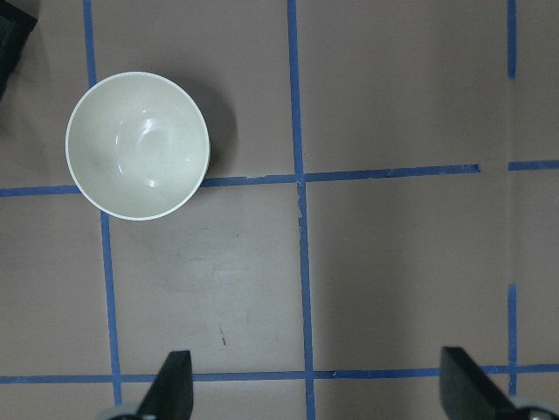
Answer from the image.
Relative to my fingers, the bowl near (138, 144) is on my left.
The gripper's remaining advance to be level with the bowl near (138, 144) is 0.328 meters.
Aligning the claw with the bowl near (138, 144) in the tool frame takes 0.182 meters left and 0.102 meters up.
